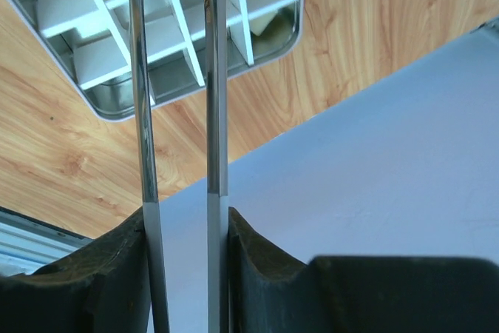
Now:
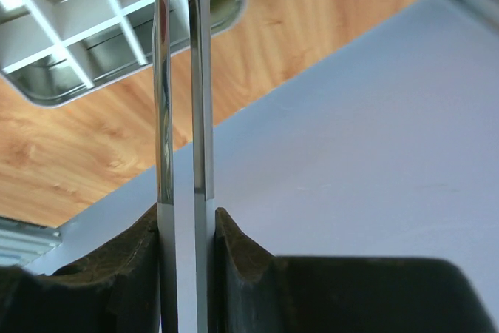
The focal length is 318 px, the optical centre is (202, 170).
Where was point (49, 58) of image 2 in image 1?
[118, 76]
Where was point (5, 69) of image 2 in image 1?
[82, 84]
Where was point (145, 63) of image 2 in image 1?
[202, 85]
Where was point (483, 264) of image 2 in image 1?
out of view
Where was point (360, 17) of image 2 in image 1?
[404, 50]
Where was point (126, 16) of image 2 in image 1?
[192, 42]
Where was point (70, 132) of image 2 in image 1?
[121, 147]
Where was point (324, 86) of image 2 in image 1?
[364, 116]
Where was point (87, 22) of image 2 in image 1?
[157, 46]
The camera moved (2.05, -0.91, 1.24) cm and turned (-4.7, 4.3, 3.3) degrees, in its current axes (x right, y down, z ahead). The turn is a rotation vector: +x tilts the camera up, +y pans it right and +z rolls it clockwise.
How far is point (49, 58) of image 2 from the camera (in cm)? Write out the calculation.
Match in image 1: (118, 76)
Lens distortion: small
Without the rotation = (118, 76) rotated by (4.7, -4.3, -3.3) degrees = (83, 50)
Parallax in x = 83 − 49 = 34 px
Pixels from centre = 83 − 202 = -119 px
Depth = (focal length × move right − pixels from centre × move ahead) / parallax = (318 × 2.05 − (-119) × 1.24) / 34 = (651.9 − (-147.56)) / 34 = 799.46 / 34 = 23.5 cm
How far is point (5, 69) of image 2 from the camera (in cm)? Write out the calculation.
Match in image 1: (82, 84)
Lens distortion: small
Without the rotation = (82, 84) rotated by (4.7, -4.3, -3.3) degrees = (44, 60)
Parallax in x = 44 − 5 = 39 px
Pixels from centre = 44 − 202 = -158 px
Depth = (focal length × move right − pixels from centre × move ahead) / parallax = (318 × 2.05 − (-158) × 1.24) / 39 = (651.9 − (-195.92)) / 39 = 847.82 / 39 = 21.7 cm
